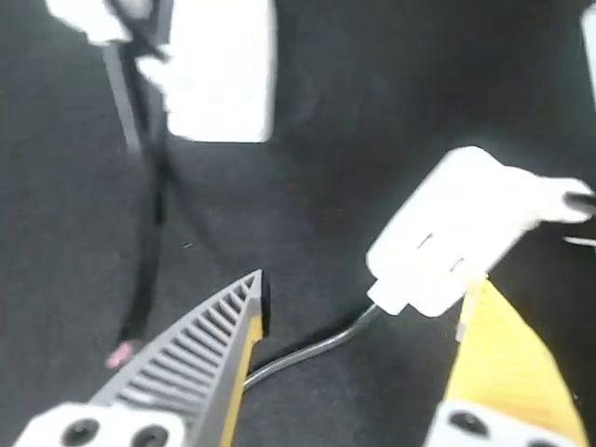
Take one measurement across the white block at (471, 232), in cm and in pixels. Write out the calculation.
Actual size ≈ 3.4 cm
Edge pixels: (432, 171), (494, 266)
Apparent size = √((494 − 432)² + (266 − 171)²) = 113 px
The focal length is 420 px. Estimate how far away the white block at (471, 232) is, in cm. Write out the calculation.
Distance from the camera = focal length × actual size ÷ apparent size = 420 × 3.4 ÷ 113 = 12.6 cm
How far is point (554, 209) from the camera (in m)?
0.118
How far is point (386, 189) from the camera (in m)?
0.148
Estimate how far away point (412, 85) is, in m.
0.144
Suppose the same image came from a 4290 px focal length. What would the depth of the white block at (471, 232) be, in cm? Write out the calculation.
Distance from the camera = focal length × actual size ÷ apparent size = 4290 × 3.4 ÷ 113 = 129.1 cm
